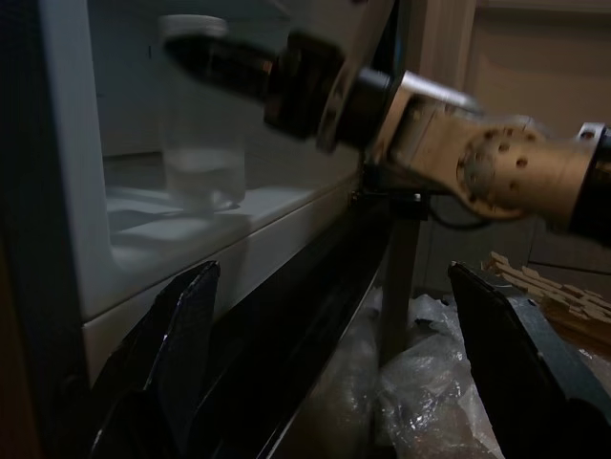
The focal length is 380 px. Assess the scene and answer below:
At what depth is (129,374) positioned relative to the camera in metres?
0.065

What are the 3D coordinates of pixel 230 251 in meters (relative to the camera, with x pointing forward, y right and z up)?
(0.228, -0.045, -0.014)

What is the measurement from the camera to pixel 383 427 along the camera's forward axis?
2.588 ft

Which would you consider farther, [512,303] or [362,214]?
[362,214]

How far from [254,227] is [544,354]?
19.9cm

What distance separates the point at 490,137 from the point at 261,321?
0.157m

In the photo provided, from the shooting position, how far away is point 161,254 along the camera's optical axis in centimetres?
16.8

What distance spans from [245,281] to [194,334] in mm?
163

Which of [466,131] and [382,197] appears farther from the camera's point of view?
[382,197]

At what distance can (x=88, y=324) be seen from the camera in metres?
0.125

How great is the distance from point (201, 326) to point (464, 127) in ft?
0.525

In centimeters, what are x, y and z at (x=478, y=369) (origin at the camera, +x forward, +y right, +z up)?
(8.7, 3.9, -3.2)

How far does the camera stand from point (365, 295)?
250 mm

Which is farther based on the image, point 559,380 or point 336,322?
point 336,322

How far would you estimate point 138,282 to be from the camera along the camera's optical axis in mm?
148

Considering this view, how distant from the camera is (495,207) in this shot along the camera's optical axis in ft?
0.632

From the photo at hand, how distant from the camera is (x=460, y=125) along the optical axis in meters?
0.190
